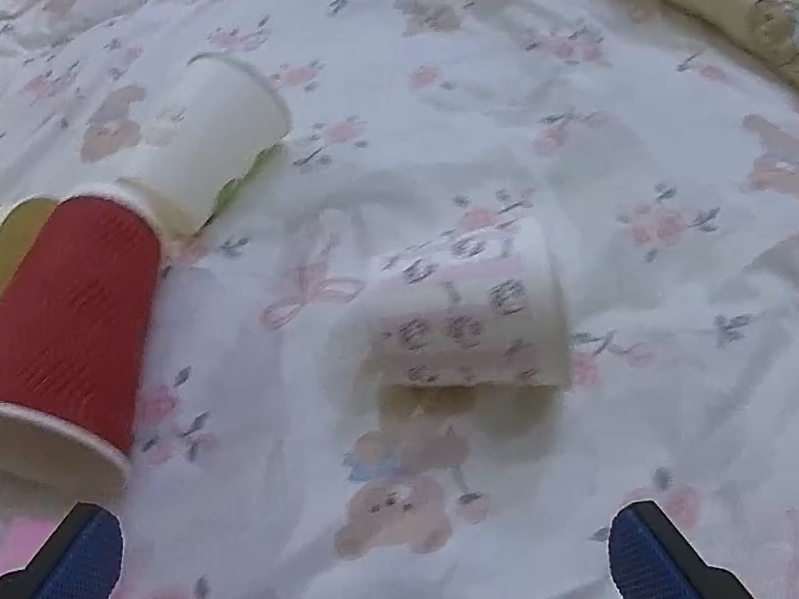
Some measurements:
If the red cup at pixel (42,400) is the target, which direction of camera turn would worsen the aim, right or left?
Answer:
right
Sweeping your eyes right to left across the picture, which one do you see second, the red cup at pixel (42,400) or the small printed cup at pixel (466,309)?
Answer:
the red cup
